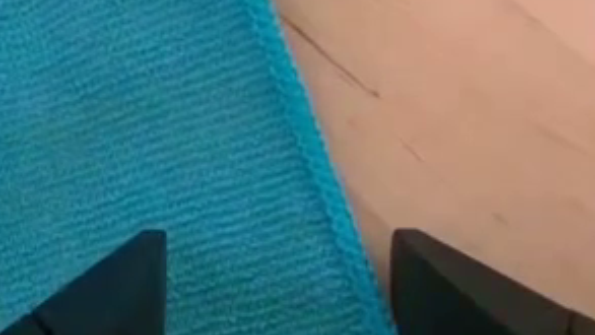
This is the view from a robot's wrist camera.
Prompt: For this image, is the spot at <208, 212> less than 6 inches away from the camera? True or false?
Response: True.

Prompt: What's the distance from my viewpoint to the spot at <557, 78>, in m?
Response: ~0.120 metres.

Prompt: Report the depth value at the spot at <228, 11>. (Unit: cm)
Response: ~12.0 centimetres.

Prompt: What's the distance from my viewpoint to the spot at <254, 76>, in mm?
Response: ~119 millimetres.

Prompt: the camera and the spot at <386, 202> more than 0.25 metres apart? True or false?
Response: False.

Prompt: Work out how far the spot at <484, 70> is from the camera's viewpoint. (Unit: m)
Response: ~0.121 metres.

